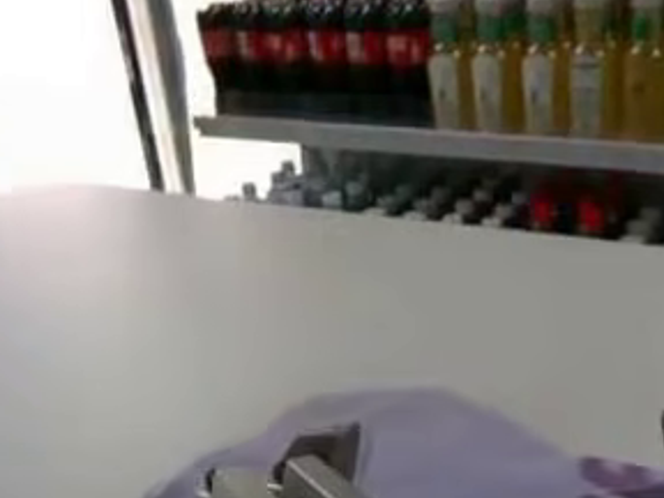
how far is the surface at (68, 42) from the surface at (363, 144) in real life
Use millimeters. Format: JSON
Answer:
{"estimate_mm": 1484}
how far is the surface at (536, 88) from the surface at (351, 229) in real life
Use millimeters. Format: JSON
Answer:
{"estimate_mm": 553}
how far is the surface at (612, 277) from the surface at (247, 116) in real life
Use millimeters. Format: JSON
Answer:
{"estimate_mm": 950}
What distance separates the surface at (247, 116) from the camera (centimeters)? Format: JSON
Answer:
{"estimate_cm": 134}
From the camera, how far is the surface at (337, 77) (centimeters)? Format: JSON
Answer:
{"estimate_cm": 124}
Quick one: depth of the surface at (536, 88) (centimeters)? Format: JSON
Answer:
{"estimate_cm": 105}
